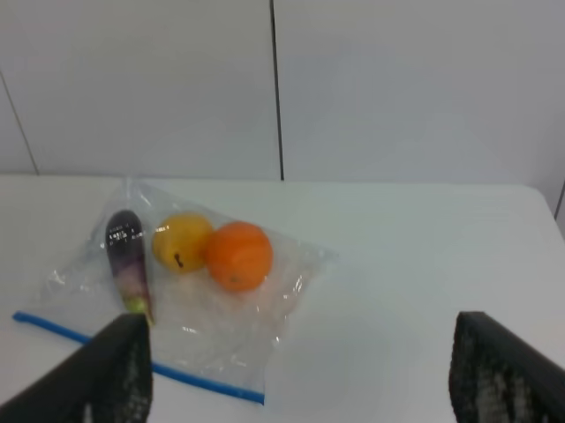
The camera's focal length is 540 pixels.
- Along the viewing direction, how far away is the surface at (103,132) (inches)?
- approx. 30.3 in
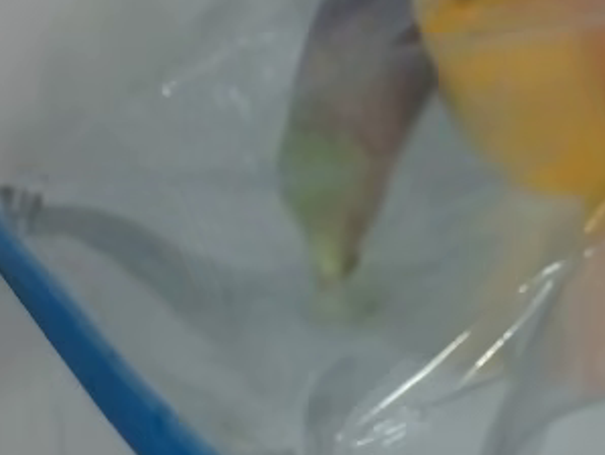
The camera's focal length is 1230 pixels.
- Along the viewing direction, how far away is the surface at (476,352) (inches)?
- approx. 14.0 in
